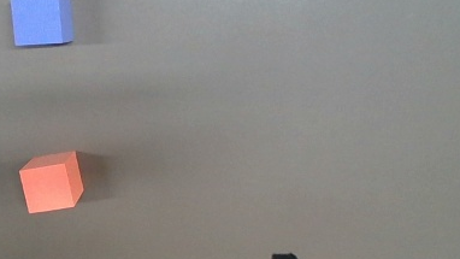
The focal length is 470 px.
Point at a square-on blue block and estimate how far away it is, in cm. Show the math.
Pixel: (40, 16)
Endpoints: (13, 21), (72, 18)
Span in the image = √((72 - 13)² + (21 - 18)²) = 59 px
Real span ≈ 7.2 cm
Distance from the camera = focal length × real span / span in the image = 470 × 7.2 / 59 = 57.4 cm
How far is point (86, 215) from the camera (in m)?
0.673
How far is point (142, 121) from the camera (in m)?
0.645
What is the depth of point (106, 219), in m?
0.673
